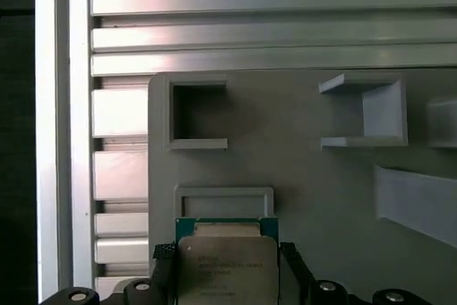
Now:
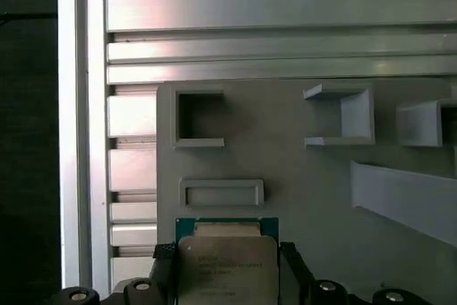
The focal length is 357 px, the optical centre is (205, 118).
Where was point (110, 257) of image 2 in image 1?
[95, 275]
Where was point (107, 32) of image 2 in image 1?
[91, 16]
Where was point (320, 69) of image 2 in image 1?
[337, 59]
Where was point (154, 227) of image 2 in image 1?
[145, 241]
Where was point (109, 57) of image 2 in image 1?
[94, 45]
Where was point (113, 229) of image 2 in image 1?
[98, 243]
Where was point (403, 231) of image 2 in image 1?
[434, 246]
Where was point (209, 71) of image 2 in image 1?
[209, 61]
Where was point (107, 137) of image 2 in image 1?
[92, 137]
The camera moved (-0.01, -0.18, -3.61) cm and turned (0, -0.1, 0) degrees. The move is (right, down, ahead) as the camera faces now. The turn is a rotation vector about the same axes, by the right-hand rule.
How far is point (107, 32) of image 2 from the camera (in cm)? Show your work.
Match in image 1: (91, 16)
Lens distortion: small
With the camera's turn undone = (91, 16) rotated by (0, 0.1, 0) degrees = (92, 16)
Disparity in y = 16 - 32 = -16 px
Pixels from centre = 16 - 118 = -102 px
Depth = (focal length · move down - pixels from centre · move ahead) / disparity = (357 · (-0.18) - (-102) · (-3.61)) / (-16) = (-64.26 - 368.22) / (-16) = -432.48 / (-16) = 27.0 cm
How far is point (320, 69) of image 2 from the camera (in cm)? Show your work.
Match in image 1: (337, 59)
Lens distortion: small
With the camera's turn undone = (337, 59) rotated by (0, 0.1, 0) degrees = (338, 59)
Disparity in x = 338 - 320 = 18 px
Pixels from centre = 338 - 205 = 133 px
Depth = (focal length · move right - pixels from centre · move ahead) / disparity = (357 · (-0.01) - 133 · (-3.61)) / 18 = (-3.57 - (-480.13)) / 18 = 476.56 / 18 = 26.5 cm
